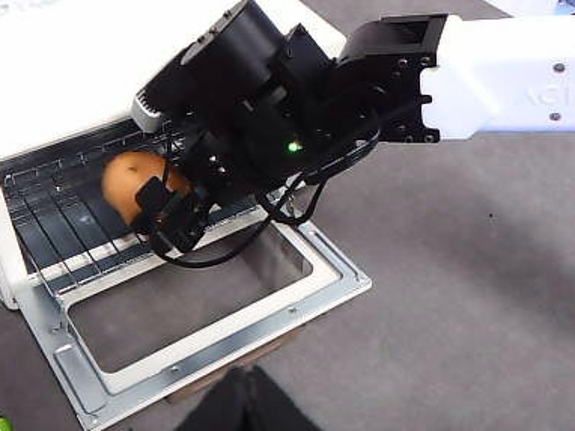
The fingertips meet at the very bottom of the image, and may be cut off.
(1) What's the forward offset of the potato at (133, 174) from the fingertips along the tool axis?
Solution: 42.3 cm forward.
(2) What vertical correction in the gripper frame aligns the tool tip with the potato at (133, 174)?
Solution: 6.1 cm down.
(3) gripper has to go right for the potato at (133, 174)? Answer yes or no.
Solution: No
